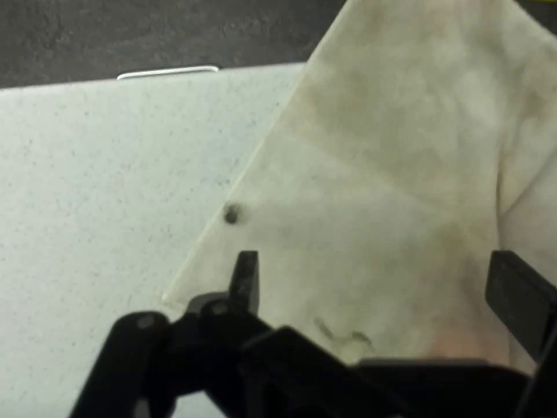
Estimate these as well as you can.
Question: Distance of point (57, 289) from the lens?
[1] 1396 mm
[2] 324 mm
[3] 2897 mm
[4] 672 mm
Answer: [2] 324 mm

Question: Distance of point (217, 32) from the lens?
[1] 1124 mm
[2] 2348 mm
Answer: [1] 1124 mm

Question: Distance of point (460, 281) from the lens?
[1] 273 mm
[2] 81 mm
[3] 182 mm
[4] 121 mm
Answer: [1] 273 mm

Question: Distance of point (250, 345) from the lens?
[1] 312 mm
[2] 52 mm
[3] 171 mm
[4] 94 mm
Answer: [4] 94 mm

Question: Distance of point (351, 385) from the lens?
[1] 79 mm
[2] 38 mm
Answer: [1] 79 mm

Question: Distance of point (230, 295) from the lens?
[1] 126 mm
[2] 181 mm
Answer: [1] 126 mm

